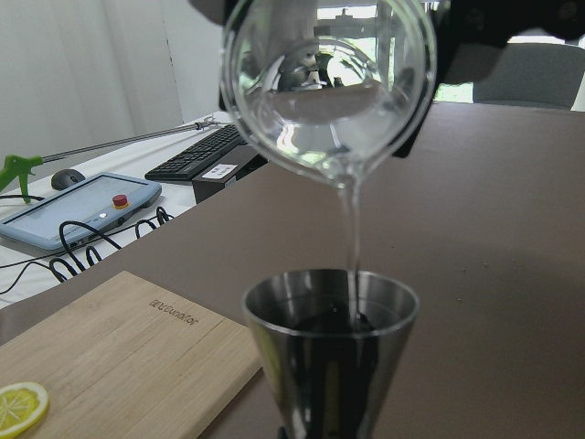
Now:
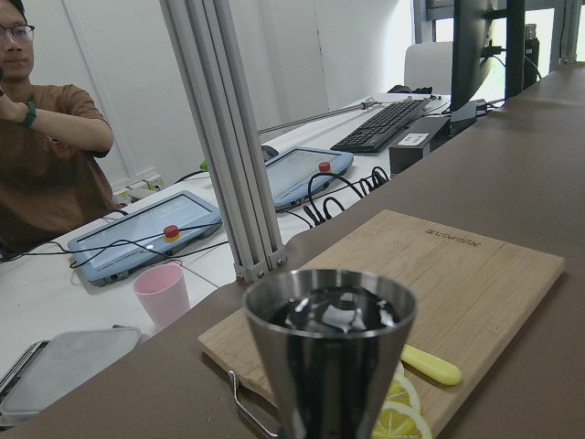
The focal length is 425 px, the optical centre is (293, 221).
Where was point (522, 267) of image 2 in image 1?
[224, 354]
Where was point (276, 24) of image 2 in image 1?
[123, 28]
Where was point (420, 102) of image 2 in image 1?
hidden
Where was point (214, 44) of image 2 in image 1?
out of view
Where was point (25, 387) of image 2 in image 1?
out of view
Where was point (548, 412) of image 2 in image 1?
out of view
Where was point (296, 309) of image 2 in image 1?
out of view
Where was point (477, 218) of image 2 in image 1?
[222, 280]
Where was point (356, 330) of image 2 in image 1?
out of view
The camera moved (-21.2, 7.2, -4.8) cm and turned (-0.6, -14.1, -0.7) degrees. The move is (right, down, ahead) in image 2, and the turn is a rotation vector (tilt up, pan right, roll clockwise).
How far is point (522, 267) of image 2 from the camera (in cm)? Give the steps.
Same point in image 1: (224, 354)
Lens distortion: small
With the camera's turn undone = (224, 354) rotated by (0.6, 14.1, 0.7) degrees = (328, 348)
Shift in x = 328 - 522 = -194 px
Pixels from centre = 328 - 293 = 35 px
Depth = (focal length * move right - pixels from centre * move ahead) / shift = (425 * (-21.2) - 35 * (-4.8)) / (-194) = (-9010 - (-168)) / (-194) = -8842 / (-194) = 45.6 cm
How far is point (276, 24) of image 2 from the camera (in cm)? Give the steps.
Same point in image 1: (123, 28)
Lens distortion: small
With the camera's turn undone = (123, 28) rotated by (0.6, 14.1, 0.7) degrees = (237, 34)
Shift in x = 237 - 276 = -39 px
Pixels from centre = 237 - 293 = -56 px
Depth = (focal length * move right - pixels from centre * move ahead) / shift = (425 * (-21.2) - (-56) * (-4.8)) / (-39) = (-9010 - 268.8) / (-39) = -9278.8 / (-39) = 237.9 cm
